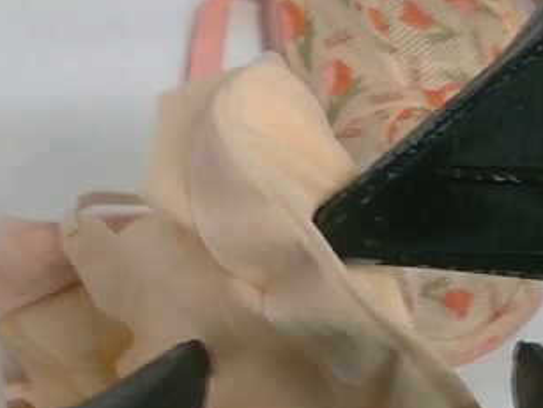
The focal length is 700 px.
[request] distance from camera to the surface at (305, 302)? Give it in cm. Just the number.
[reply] 13.3
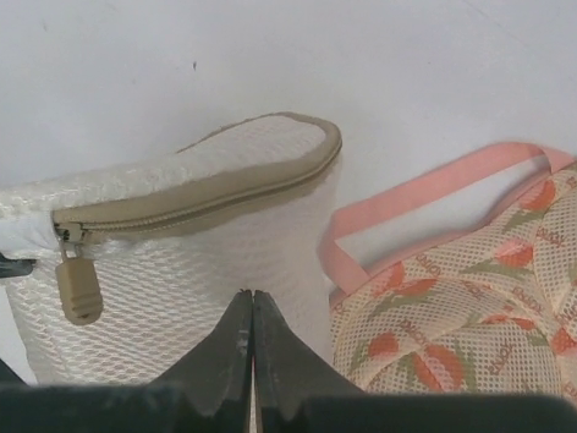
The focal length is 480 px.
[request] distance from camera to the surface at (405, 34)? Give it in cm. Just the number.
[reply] 38.2
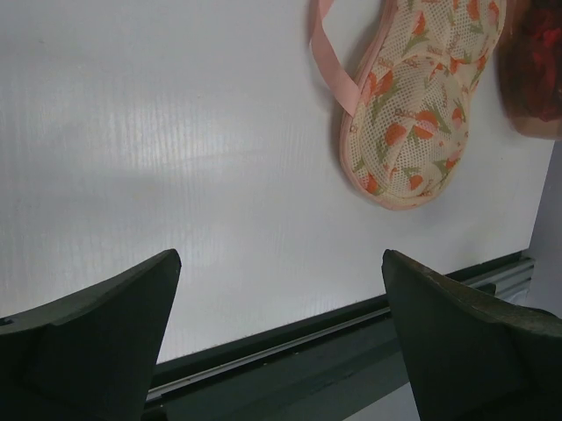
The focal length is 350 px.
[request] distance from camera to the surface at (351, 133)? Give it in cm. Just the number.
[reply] 31.9
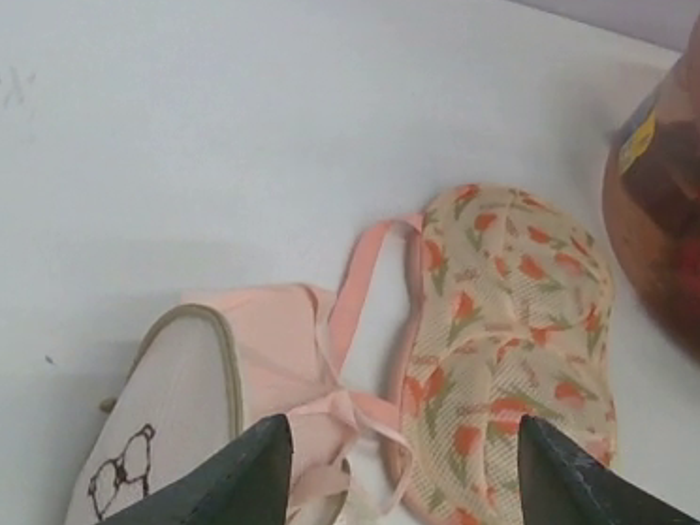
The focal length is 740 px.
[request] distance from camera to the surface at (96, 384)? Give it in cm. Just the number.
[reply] 43.3
